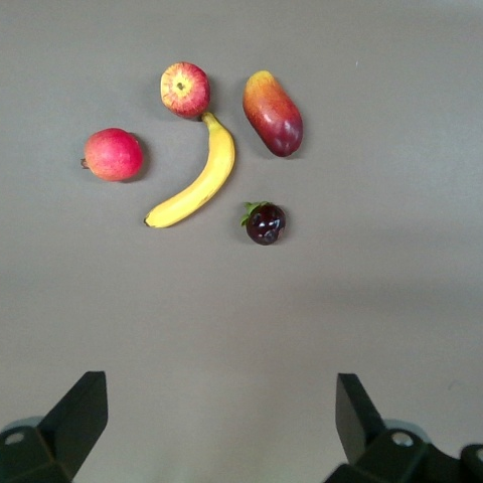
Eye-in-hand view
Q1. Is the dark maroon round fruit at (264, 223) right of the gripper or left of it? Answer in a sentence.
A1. To grasp the dark maroon round fruit at (264, 223), the jaws have to slide right.

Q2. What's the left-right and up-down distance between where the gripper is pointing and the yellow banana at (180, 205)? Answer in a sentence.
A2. Along its own axes, the gripper should go toward the yellow banana at (180, 205) by 8.6 centimeters left and 8.5 centimeters up.

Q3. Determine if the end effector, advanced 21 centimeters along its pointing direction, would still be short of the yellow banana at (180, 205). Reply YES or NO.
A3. YES

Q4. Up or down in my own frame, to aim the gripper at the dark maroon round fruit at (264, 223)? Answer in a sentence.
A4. In the gripper's frame, the vertical direction toward the dark maroon round fruit at (264, 223) is up.

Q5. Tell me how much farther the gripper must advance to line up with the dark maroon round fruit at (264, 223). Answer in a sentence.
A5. The dark maroon round fruit at (264, 223) lies ahead of the gripper tips, along the gripper axis, by 39.8 centimeters.

